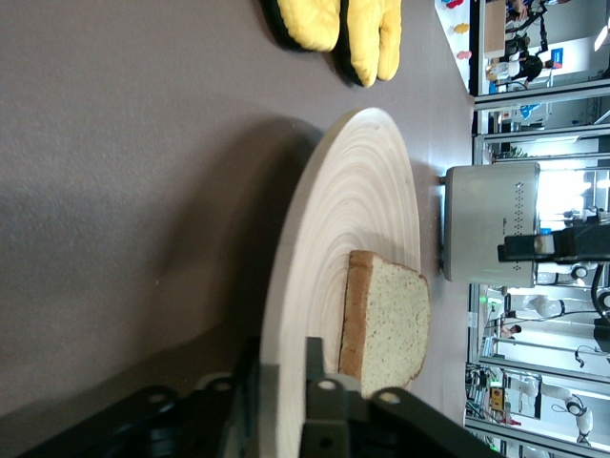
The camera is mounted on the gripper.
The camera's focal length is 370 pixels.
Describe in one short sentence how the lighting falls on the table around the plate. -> The plate casts a dark shadow on the table.
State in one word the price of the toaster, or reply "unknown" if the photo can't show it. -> Unknown
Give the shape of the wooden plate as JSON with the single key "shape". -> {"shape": "round"}
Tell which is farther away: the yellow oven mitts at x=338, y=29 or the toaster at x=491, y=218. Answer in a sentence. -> The toaster sits farther back.
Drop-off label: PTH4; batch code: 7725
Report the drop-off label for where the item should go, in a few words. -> The label is PTH4.
